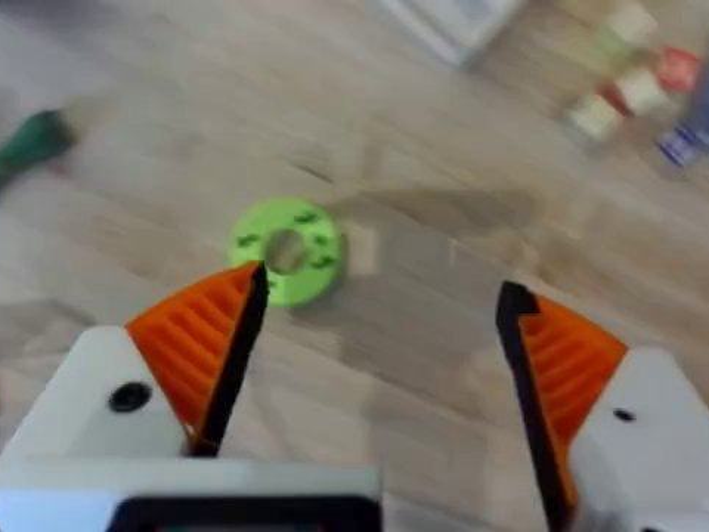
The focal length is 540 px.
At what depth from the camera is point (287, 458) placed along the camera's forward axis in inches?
18.37

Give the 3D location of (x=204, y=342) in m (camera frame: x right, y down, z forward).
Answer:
(-0.048, 0.025, 0.177)

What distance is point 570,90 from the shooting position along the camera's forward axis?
1.492 ft

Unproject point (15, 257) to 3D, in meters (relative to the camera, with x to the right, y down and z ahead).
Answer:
(-0.273, -0.007, 0.443)

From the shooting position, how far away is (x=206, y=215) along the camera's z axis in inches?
17.63

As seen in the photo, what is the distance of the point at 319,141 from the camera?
1.470ft

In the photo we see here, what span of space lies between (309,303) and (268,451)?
13.2 cm

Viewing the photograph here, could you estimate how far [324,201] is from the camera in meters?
0.451

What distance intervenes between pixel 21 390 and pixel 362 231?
1.012ft

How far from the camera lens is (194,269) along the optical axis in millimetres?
451

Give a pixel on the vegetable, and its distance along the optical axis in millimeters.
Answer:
(6, 157), 413 millimeters

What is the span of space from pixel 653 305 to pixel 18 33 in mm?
575

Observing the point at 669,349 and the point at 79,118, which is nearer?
the point at 79,118

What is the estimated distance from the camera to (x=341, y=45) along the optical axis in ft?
1.455

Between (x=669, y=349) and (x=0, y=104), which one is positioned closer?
(x=0, y=104)

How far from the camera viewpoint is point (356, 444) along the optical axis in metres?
0.468

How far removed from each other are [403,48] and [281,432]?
1.114ft
